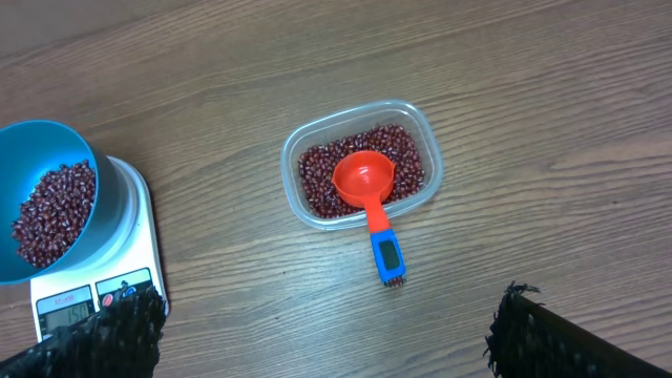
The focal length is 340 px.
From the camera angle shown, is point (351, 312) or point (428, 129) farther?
point (351, 312)

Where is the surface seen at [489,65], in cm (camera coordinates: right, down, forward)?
(20.2, -15.7, 43.8)

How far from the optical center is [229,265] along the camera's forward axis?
16.05 inches

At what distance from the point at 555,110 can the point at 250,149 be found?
38.4 centimetres

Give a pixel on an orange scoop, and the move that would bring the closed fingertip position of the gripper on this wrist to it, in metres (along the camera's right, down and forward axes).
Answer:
[365, 180], offset (0.037, -0.043, 0.287)

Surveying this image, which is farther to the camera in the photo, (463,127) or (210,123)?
(210,123)

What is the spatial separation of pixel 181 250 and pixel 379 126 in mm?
283

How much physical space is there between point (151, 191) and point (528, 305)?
45.7 cm

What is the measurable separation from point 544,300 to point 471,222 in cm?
11.0

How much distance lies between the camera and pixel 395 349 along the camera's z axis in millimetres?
367

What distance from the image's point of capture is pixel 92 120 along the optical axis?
47.8cm

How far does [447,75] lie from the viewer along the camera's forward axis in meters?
0.44

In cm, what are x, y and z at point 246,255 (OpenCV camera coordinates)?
(-10.4, 8.2, 40.8)

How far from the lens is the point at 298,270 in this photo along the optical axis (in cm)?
39.8

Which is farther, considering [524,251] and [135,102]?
[135,102]

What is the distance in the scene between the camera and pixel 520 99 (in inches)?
16.62

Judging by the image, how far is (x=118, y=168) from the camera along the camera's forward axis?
1.341ft

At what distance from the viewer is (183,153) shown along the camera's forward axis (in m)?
0.45
